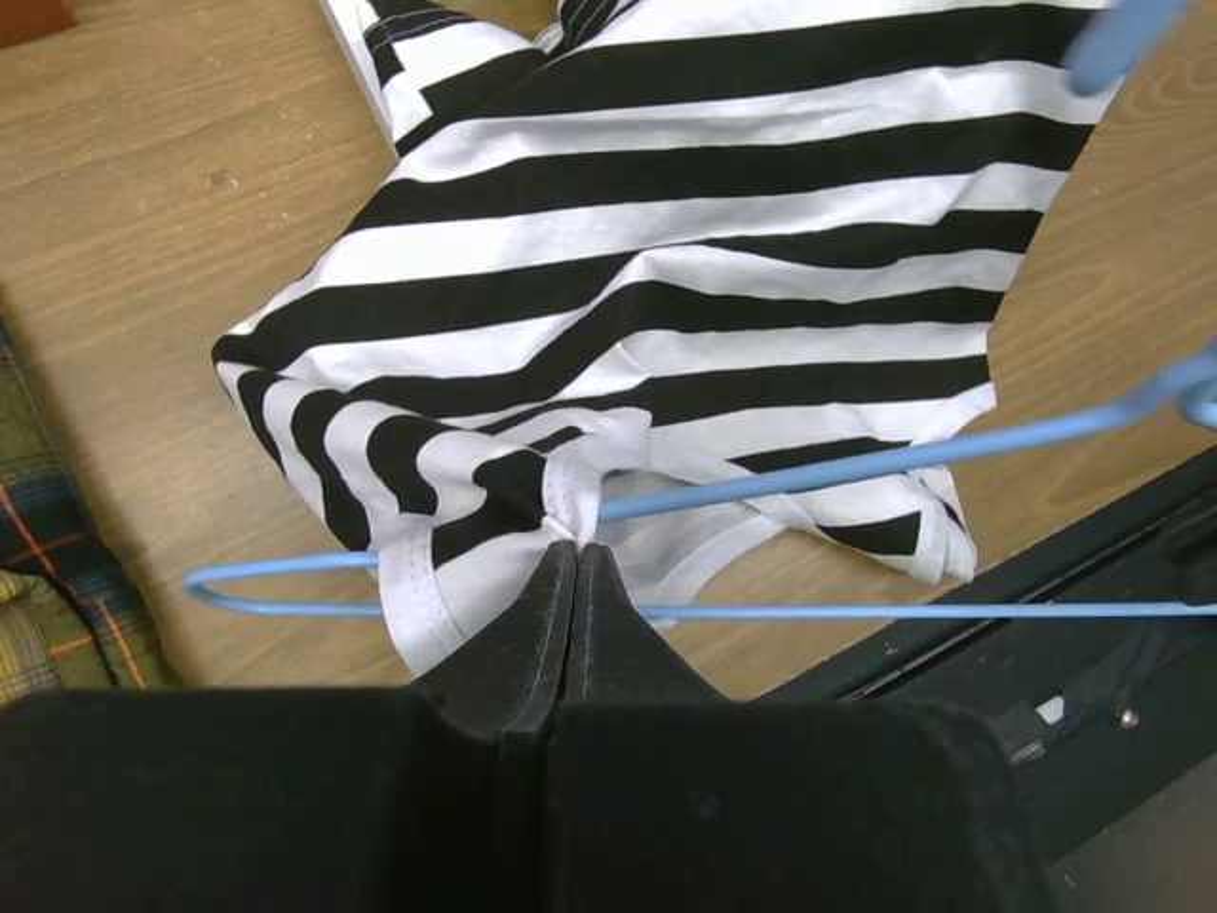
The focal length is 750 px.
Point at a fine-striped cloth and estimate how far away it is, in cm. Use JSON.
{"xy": [677, 242], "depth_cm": 28.9}
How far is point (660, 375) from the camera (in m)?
0.299
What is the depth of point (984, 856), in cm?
2.9
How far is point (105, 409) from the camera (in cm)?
29.6
